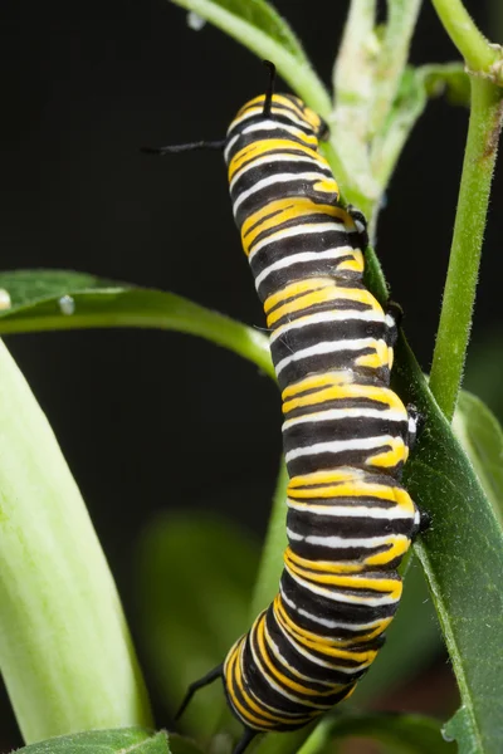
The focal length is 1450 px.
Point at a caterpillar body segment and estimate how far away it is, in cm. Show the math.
Position in the image: (318, 426)
Opposite edges: (298, 99), (328, 708)
Apparent size = √((328 − 298)² + (708 − 99)²) = 610 px
Physical size ≈ 4.0 cm
Depth = focal length × physical size ÷ apparent size = 1450 × 4.0 ÷ 610 = 9.5 cm
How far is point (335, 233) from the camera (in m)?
0.097
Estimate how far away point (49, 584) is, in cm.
9.3
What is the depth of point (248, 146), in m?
0.102
